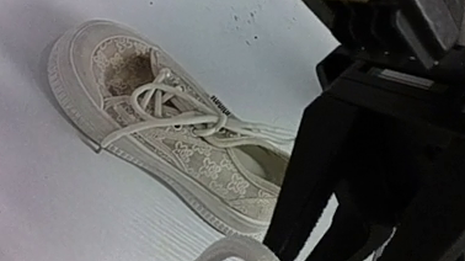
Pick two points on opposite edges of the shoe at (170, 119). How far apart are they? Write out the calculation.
Real span: about 8.5 cm
Edge pixels: (140, 167), (195, 82)
Span in the image = sqrt((195 - 140)^2 + (167 - 82)^2) = 101 px
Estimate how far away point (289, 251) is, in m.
0.129
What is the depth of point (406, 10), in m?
0.080
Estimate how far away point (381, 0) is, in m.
0.082
